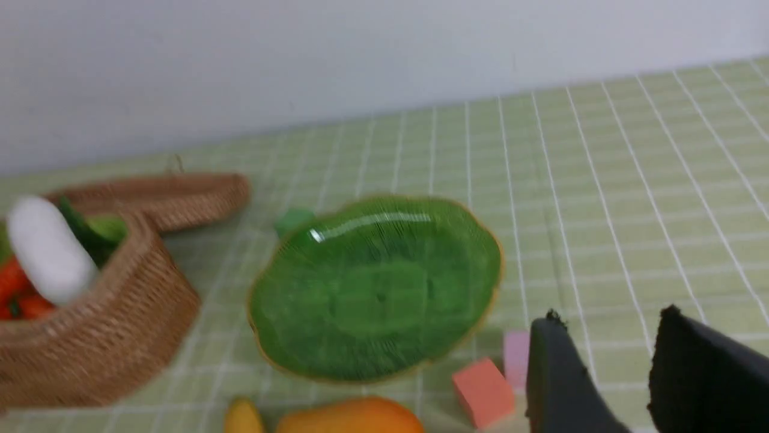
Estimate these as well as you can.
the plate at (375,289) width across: 24.7 cm
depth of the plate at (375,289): 57.6 cm
